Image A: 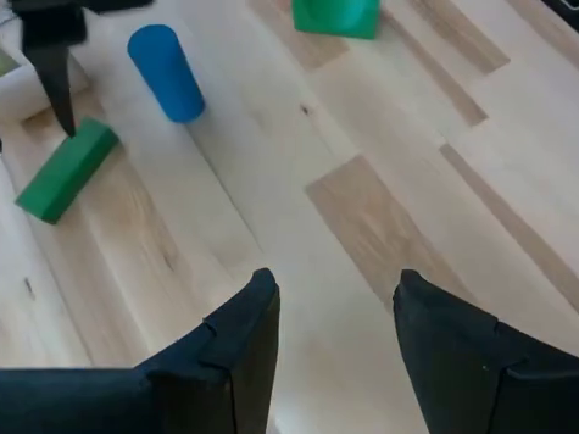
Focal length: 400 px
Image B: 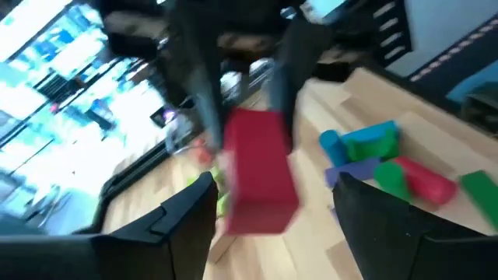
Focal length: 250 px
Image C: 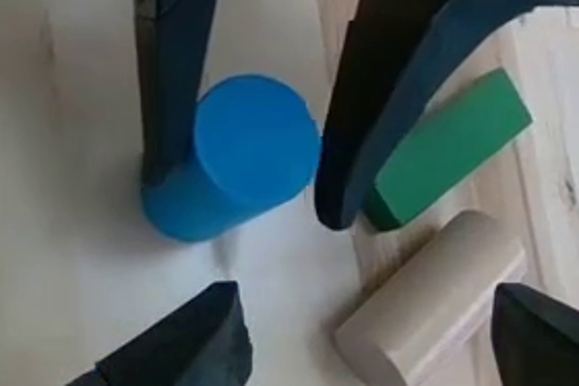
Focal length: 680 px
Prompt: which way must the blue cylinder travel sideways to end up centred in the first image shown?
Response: right

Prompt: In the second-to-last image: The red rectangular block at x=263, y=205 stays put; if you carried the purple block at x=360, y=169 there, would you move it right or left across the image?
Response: left

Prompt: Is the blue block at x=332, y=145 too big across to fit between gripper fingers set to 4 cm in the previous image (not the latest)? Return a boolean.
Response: false

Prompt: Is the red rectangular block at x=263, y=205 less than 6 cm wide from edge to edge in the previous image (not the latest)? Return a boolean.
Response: true

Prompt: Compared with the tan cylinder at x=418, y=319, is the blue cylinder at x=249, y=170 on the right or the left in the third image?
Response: left

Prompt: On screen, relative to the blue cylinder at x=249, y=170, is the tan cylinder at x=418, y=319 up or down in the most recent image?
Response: down

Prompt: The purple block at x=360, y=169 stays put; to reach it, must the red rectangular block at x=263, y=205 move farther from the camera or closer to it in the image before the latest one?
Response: farther

